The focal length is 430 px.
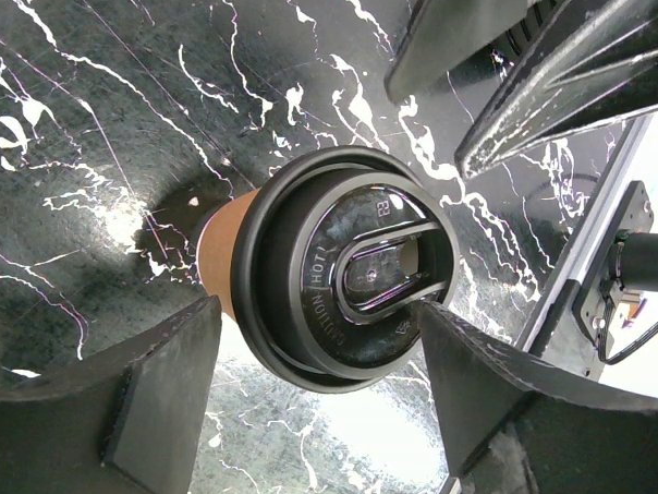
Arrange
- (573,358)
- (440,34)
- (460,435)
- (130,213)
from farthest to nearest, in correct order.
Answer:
(573,358) → (130,213) → (440,34) → (460,435)

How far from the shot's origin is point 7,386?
0.17 metres

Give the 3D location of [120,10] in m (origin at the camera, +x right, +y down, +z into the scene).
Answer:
(-0.093, -0.105, 0.190)

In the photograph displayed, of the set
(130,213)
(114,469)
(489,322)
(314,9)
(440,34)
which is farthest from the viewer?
(489,322)

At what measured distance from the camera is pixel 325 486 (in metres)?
0.27

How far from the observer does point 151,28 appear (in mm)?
197

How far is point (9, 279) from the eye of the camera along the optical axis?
0.17m

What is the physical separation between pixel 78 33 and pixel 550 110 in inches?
7.50

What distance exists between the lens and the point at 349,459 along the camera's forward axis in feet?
0.90

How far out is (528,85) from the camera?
0.422 feet

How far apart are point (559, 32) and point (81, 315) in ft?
0.68

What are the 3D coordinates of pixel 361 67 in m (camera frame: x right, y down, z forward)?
(0.020, -0.112, 0.267)

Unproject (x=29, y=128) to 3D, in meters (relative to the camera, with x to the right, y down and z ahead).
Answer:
(-0.122, -0.049, 0.172)

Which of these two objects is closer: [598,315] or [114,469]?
[114,469]

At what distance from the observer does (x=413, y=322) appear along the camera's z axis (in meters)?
0.15

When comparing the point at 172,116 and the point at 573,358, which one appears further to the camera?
the point at 573,358

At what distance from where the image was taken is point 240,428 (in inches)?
9.06

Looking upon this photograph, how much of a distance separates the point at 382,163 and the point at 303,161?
32 millimetres

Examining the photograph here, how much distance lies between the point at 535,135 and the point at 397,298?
7.4 centimetres

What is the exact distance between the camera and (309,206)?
0.423ft

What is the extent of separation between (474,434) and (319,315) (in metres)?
0.06

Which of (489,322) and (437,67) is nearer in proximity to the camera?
(437,67)

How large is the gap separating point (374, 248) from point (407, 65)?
0.256ft
